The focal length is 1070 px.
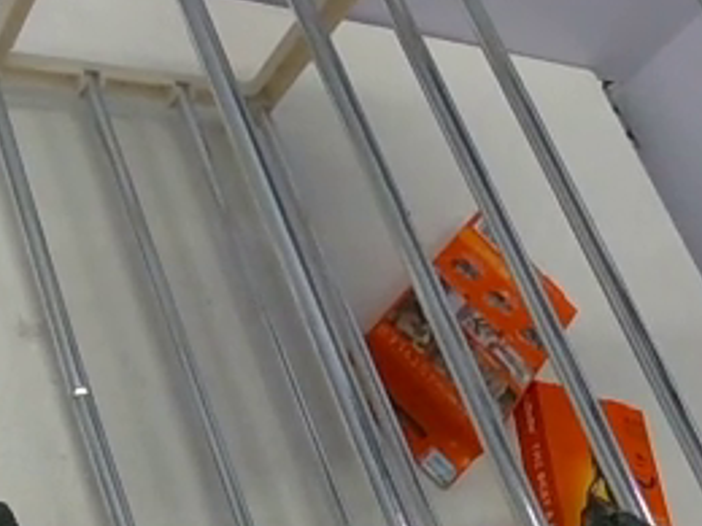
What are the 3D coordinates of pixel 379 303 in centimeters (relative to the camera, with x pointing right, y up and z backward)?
(1.7, -2.6, -66.2)

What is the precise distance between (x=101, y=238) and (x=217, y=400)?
107 millimetres

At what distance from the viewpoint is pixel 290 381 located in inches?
22.91

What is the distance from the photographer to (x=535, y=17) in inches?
36.64

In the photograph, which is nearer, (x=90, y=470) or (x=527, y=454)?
(x=90, y=470)

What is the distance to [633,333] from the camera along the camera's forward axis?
461mm

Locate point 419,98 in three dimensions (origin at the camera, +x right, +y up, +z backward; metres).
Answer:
(0.052, 0.122, -0.825)

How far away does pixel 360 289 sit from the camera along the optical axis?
659mm

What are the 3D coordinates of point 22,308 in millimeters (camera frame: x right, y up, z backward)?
(-160, -23, -517)

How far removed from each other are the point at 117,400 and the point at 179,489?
54 millimetres

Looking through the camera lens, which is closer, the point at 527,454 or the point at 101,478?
the point at 101,478

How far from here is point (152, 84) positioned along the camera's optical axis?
2.037ft

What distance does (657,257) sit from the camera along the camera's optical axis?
918 mm

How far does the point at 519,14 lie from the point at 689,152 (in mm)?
225

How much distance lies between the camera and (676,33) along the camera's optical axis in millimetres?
1024

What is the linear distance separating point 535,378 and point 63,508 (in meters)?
0.345

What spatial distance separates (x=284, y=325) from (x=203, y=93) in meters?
0.147

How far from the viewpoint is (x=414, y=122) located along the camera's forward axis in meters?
0.801

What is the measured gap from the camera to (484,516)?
0.615 m

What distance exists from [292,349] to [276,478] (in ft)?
0.280
